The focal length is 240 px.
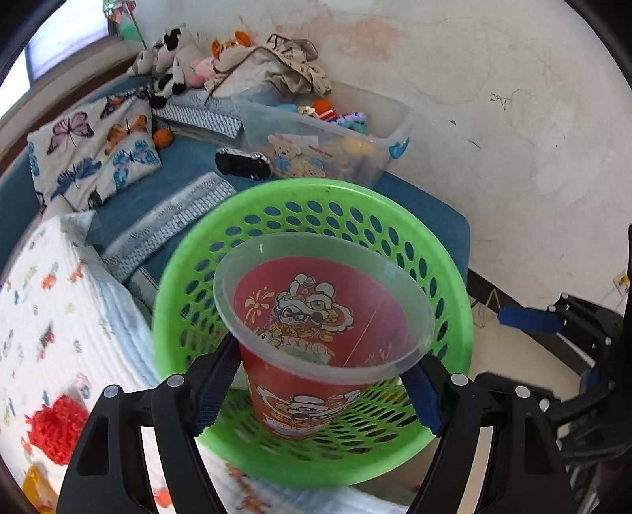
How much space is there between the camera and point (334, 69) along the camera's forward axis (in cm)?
55.9

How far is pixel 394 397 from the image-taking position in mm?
215

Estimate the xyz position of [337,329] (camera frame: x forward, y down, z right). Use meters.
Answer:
(0.135, 0.034, 0.013)

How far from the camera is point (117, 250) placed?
52.2 cm

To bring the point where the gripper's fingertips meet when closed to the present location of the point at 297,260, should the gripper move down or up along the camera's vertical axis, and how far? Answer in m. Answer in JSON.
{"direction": "up", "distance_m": 0.039}

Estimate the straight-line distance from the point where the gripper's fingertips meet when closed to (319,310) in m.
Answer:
0.013

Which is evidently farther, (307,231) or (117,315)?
(307,231)

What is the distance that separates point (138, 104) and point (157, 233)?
2.084 feet

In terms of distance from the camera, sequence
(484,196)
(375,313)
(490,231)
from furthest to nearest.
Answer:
(490,231)
(484,196)
(375,313)

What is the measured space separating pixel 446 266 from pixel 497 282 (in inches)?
34.82

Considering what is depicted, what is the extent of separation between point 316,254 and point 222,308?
0.206 ft

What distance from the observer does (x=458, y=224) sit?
0.677 meters

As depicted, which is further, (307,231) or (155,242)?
(155,242)

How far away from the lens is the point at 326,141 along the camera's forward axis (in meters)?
0.484

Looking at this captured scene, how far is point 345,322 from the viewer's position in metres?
0.133

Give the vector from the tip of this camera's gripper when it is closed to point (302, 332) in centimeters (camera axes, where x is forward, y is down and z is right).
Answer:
(0.9, 0.2, -0.7)

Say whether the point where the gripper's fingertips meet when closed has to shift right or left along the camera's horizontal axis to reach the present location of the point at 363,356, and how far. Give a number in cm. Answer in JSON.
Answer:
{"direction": "right", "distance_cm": 2.6}

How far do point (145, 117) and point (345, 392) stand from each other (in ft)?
3.714

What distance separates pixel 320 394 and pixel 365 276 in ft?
0.215

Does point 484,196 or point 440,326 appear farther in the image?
point 484,196

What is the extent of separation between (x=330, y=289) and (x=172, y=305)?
12.5 centimetres

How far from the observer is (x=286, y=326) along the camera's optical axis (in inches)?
5.38

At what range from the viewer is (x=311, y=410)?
0.095 meters

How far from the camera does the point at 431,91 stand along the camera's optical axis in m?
0.479

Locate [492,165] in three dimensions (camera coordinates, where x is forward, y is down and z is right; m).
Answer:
(0.532, -0.306, 0.524)

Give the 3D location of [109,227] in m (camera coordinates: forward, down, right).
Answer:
(0.559, -0.134, -0.657)

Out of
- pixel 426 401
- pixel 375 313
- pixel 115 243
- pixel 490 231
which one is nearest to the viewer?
pixel 426 401
